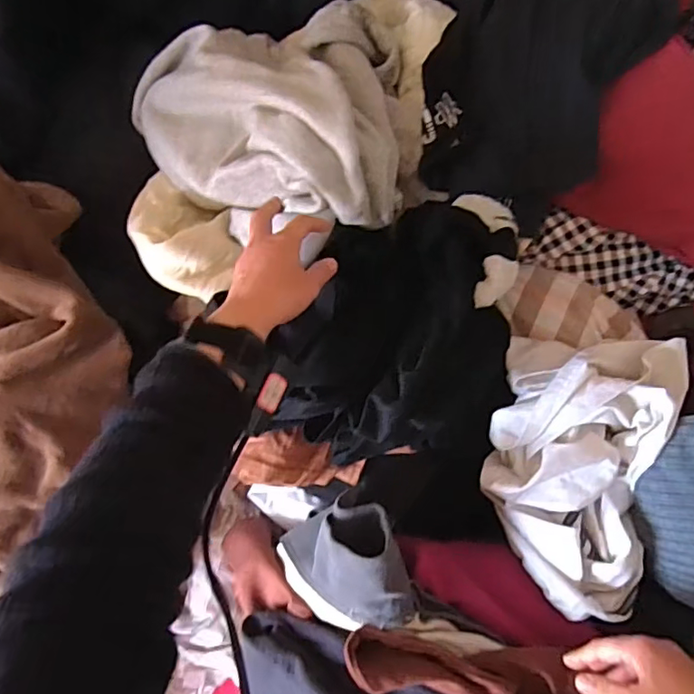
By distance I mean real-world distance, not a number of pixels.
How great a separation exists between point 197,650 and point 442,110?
0.78 meters

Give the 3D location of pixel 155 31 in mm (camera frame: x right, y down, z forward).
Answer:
(-288, -474, 825)

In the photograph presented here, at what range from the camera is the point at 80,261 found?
774mm

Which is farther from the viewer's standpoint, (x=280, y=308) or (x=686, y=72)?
(x=686, y=72)

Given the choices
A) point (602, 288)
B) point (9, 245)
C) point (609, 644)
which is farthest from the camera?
point (602, 288)

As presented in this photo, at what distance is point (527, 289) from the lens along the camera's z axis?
0.73 metres

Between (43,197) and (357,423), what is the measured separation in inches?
19.96

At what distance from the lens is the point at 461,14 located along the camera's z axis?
69.6 cm

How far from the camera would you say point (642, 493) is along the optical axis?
59.1 centimetres

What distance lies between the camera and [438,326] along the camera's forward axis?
55.3 centimetres

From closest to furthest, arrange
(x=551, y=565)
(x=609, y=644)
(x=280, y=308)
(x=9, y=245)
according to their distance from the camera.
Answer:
1. (x=280, y=308)
2. (x=609, y=644)
3. (x=551, y=565)
4. (x=9, y=245)

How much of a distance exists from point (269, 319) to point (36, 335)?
353mm

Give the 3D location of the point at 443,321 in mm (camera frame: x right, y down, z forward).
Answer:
(98, -25, 554)

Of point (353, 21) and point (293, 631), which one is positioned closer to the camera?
point (293, 631)

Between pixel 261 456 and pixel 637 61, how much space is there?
1.990 ft

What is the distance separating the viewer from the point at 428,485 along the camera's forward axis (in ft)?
2.08

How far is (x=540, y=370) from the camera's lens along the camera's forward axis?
65.3cm

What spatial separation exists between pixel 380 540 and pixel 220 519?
29.8 cm

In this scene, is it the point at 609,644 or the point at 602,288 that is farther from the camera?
the point at 602,288

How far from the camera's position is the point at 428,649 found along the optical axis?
54.1 cm

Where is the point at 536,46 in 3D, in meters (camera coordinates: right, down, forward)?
(0.218, -0.346, 0.632)

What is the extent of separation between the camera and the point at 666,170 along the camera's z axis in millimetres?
675

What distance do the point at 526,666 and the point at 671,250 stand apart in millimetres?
536
